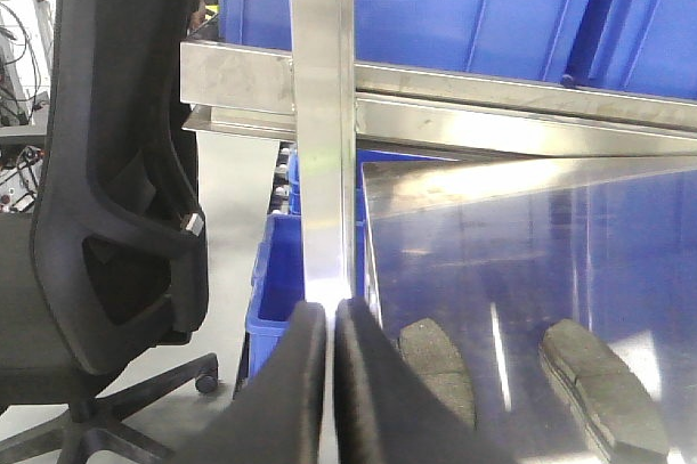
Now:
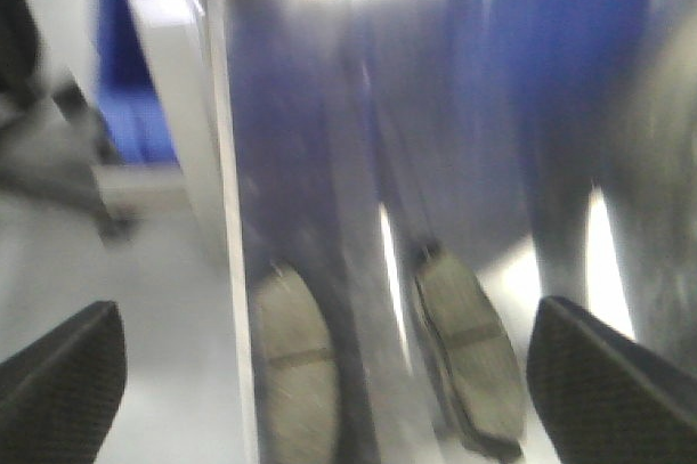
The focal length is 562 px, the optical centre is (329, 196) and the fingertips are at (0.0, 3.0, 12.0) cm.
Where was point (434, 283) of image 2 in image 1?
[556, 338]
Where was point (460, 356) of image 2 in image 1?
[589, 384]
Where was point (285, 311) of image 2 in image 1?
[424, 342]
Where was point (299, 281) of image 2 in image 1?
[435, 325]
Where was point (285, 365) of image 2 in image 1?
[426, 377]
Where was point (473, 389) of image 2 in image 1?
[608, 410]
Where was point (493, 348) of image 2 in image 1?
[622, 381]
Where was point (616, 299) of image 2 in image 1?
out of view
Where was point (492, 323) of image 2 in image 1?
[618, 366]
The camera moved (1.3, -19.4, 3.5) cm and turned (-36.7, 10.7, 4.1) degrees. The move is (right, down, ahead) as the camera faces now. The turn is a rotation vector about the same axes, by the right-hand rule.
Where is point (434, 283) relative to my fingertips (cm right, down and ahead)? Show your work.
Match in image 1: (556, 338)
Lens distortion: small
Corrected for the turn = (556, 338) rotated by (36.7, -10.7, -4.1) degrees = (443, -49)
Shift in y = -49 − 283 = -332 px
Pixels from centre = -49 − 196 = -245 px
Depth = (focal length × move down − pixels from centre × move ahead) / shift = (562 × (-19.4) − (-245) × 3.5) / (-332) = (-10902.8 − (-857.5)) / (-332) = -10045.3 / (-332) = 30.3 cm
Right of the camera = (x − centre x) × depth / focal length = (434 − 329) × 30.3 / 562 = 5.7 cm
Down from the camera = (y − centre y) × depth / focal length = (283 − 196) × 30.3 / 562 = 4.7 cm
From the fingertips = (right, down, depth) − fingertips = (5.7, 4.7, 30.3) − (0.0, 3.0, 12.0) = (5.7, 1.7, 18.3) cm
Between the fingers? no
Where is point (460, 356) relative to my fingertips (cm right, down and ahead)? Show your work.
Match in image 1: (589, 384)
Lens distortion: small
Corrected for the turn = (589, 384) rotated by (36.7, -10.7, -4.1) degrees = (468, -5)
Shift in y = -5 − 356 = -361 px
Pixels from centre = -5 − 196 = -201 px
Depth = (focal length × move down − pixels from centre × move ahead) / shift = (562 × (-19.4) − (-201) × 3.5) / (-361) = (-10902.8 − (-703.5)) / (-361) = -10199.3 / (-361) = 28.3 cm
Right of the camera = (x − centre x) × depth / focal length = (460 − 329) × 28.3 / 562 = 6.6 cm
Down from the camera = (y − centre y) × depth / focal length = (356 − 196) × 28.3 / 562 = 8.1 cm
From the fingertips = (right, down, depth) − fingertips = (6.6, 8.1, 28.3) − (0.0, 3.0, 12.0) = (6.6, 5.1, 16.3) cm
Between the fingers? no
